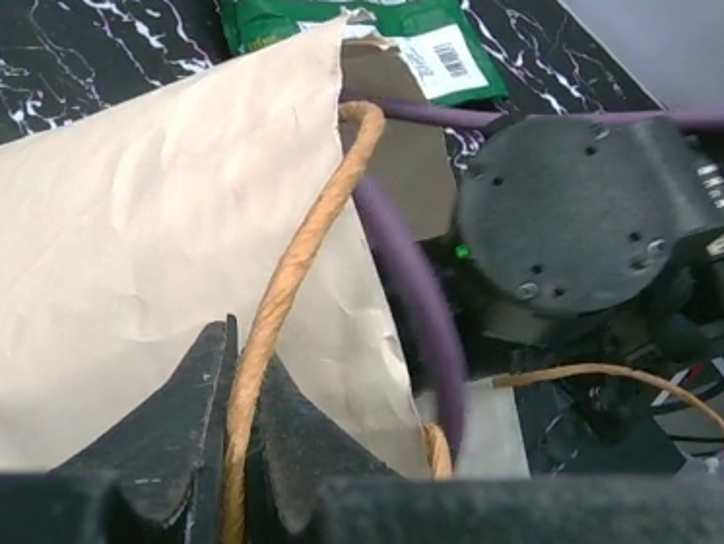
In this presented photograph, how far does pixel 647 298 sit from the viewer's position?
258mm

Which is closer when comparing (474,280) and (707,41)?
(474,280)

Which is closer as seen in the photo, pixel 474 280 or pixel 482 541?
pixel 482 541

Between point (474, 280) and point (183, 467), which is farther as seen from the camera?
point (474, 280)

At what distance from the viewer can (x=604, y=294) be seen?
7.96 inches

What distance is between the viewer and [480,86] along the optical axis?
26.25 inches

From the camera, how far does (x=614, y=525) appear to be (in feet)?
0.111

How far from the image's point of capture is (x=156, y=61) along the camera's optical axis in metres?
0.554

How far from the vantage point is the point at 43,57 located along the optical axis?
51.4cm

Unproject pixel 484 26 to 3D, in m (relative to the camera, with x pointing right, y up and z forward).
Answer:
(0.113, 0.232, 0.731)

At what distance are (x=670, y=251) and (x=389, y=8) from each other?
0.509 meters

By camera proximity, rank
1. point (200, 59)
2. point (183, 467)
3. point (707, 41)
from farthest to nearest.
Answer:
point (707, 41) > point (200, 59) > point (183, 467)

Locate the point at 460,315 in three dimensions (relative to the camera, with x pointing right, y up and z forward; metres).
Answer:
(0.030, -0.014, 0.248)

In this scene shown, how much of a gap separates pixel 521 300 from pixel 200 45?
0.451 metres

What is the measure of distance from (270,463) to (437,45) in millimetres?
632

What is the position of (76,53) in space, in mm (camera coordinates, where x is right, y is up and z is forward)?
(-208, 160, 527)

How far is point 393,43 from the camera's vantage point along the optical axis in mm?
631

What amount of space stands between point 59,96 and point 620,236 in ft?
1.395

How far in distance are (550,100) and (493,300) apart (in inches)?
21.89

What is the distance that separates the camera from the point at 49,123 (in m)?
0.496

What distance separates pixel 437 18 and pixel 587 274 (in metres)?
0.525

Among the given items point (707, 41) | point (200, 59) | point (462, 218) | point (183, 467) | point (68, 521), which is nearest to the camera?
point (68, 521)

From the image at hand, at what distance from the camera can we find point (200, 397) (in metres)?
0.101
